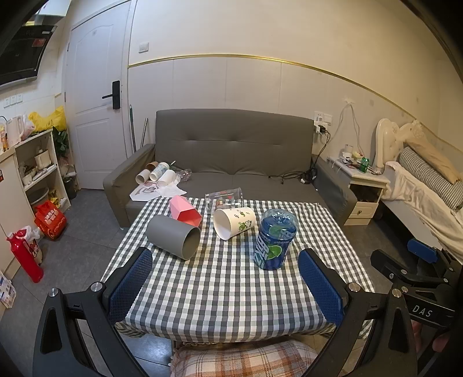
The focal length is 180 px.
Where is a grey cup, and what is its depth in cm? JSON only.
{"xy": [177, 237], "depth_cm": 31.9}
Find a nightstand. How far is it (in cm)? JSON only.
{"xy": [364, 212], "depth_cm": 115.8}
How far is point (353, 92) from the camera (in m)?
0.989
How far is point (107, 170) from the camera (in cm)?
147.5
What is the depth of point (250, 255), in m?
0.368
